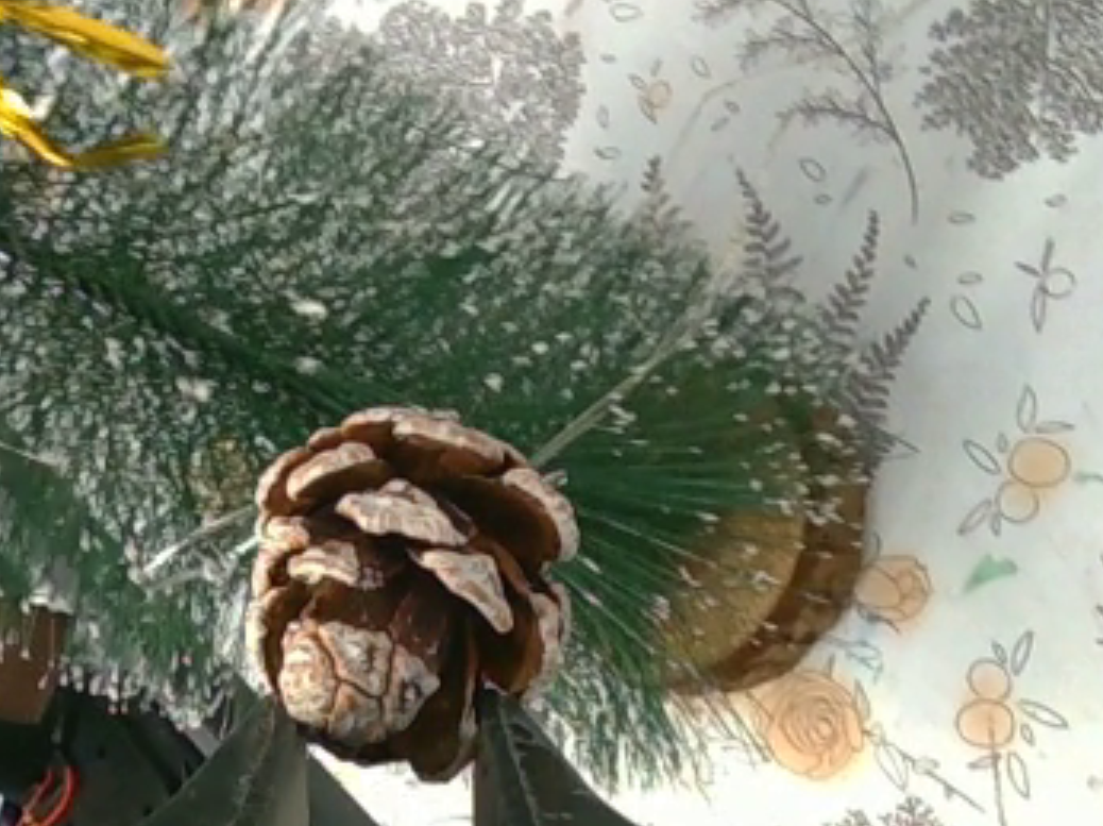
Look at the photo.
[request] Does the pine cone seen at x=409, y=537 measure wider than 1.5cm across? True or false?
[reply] True.
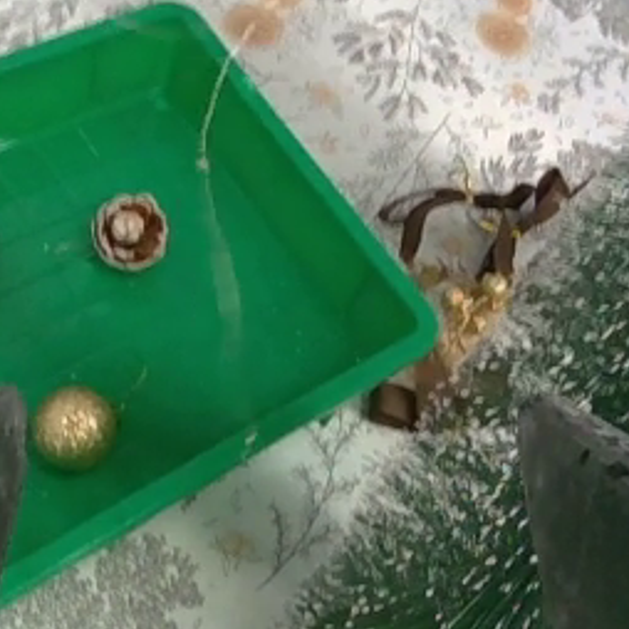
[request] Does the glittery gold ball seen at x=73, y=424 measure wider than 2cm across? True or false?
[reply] True.
